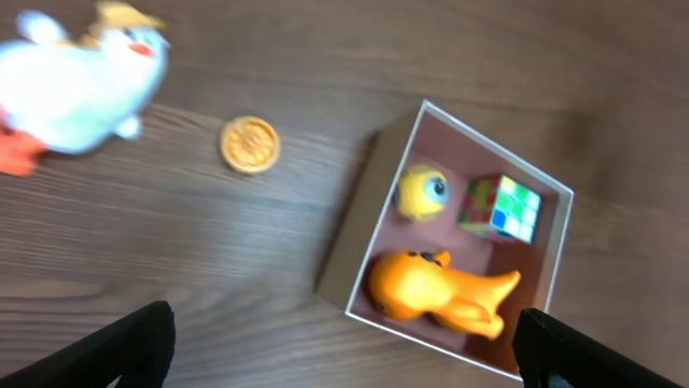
If a sideways scanning beam hits the white plush duck after the gold coin near column 250, row 144, is it travelling toward the right or left?
=> Left.
If this photo were rotated 90 degrees clockwise, would the gold coin near column 250, row 144 end up above or below the white plush duck?
=> Below.
To drag the container near column 463, row 151 away from the centre of the photo, which way should it be pulled, left or right?
=> Right.
Would turning the camera right swing it toward or away from the container near column 463, row 151?
=> Toward.
